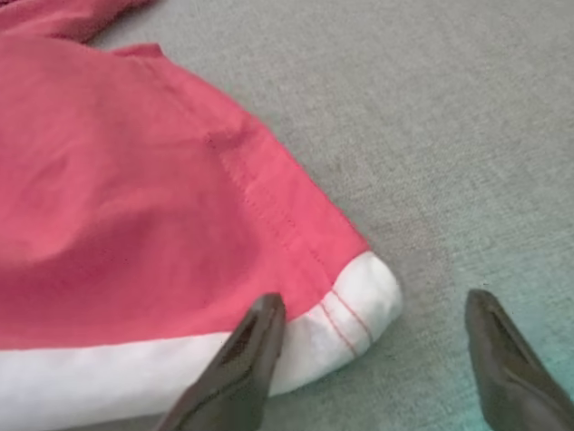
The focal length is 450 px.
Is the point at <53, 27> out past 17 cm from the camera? yes
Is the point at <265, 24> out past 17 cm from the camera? yes
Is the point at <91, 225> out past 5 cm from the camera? yes
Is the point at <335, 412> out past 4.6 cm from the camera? yes
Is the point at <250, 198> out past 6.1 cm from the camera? yes
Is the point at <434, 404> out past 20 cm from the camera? no
